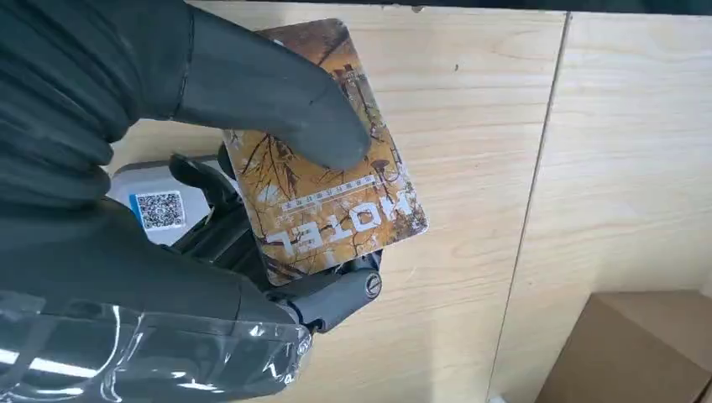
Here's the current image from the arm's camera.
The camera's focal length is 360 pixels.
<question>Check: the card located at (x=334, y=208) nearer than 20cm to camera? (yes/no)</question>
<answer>Yes</answer>
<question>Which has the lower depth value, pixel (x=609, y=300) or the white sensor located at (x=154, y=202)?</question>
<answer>The white sensor located at (x=154, y=202)</answer>
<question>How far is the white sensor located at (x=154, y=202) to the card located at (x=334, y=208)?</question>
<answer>13.5cm</answer>
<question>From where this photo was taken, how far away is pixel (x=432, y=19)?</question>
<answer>21.8cm</answer>
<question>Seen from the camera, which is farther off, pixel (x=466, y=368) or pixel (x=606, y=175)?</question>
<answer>Pixel (x=466, y=368)</answer>
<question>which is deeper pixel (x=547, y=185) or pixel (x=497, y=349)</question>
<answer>Pixel (x=497, y=349)</answer>
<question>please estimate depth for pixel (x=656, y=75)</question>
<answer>30.3cm</answer>
